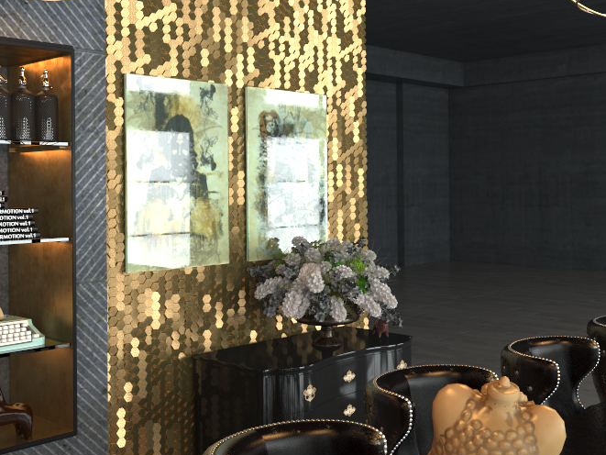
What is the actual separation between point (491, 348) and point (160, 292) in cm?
481

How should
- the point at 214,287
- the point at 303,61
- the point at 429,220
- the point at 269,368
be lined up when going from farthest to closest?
the point at 429,220
the point at 303,61
the point at 214,287
the point at 269,368

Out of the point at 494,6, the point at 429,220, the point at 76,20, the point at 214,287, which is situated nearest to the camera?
the point at 76,20

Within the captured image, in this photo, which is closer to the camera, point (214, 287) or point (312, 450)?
point (312, 450)

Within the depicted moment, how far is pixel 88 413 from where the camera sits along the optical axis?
3997 mm

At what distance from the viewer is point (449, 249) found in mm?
18076

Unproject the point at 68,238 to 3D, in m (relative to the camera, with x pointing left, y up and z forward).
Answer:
(1.10, -0.05, 3.84)

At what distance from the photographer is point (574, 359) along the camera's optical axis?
313 cm

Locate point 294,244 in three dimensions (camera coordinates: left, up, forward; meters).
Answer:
(0.05, -0.10, 5.03)

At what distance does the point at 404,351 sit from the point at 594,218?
465 inches

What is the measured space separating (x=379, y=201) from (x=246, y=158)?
11730mm

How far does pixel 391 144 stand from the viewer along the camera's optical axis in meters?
16.8

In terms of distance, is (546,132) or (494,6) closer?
(494,6)

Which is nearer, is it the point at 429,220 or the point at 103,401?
the point at 103,401

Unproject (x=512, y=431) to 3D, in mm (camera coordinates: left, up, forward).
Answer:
(-260, -253, 1020)

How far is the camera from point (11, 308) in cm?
429

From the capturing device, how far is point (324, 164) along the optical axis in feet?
17.9

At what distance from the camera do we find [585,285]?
13.4 metres

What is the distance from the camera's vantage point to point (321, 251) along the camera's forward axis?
4.91 m

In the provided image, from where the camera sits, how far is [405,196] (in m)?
16.9

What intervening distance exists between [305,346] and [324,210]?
3.27ft

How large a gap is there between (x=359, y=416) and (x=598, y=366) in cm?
173

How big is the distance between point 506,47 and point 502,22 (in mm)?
2484
